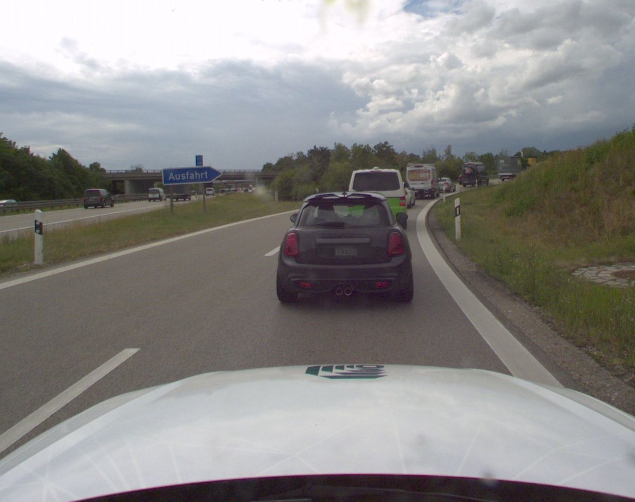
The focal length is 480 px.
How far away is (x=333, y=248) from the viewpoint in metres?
6.02

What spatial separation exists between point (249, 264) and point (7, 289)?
3.83 metres

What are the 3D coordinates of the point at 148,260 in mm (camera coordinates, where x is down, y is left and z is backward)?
(147, 3453, -10181)

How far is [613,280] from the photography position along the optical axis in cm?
650

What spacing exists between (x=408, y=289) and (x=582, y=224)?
29.8 feet

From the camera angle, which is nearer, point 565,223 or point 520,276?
point 520,276

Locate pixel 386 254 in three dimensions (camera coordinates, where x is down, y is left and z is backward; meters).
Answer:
(0.02, -0.86, -5.97)

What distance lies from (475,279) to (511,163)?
66.4 metres

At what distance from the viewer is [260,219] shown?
20451mm

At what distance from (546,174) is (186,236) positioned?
56.0 feet

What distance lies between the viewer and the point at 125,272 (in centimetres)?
903

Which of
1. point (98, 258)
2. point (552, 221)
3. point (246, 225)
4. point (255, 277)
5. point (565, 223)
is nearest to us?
point (255, 277)

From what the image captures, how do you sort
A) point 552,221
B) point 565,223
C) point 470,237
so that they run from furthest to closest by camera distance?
point 552,221, point 565,223, point 470,237

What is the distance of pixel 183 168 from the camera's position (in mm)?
28255

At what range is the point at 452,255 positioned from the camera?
10315 millimetres

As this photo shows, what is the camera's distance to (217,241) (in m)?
13.2

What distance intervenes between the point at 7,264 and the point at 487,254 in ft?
30.3

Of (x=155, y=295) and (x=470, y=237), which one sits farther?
(x=470, y=237)

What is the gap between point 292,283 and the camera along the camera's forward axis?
6.00 metres

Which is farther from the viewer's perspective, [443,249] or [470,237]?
[470,237]

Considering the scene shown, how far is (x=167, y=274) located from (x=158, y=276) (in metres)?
0.17

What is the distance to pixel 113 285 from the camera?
25.3 ft

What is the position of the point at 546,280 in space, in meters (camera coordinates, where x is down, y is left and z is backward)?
(0.43, -3.48, -7.27)
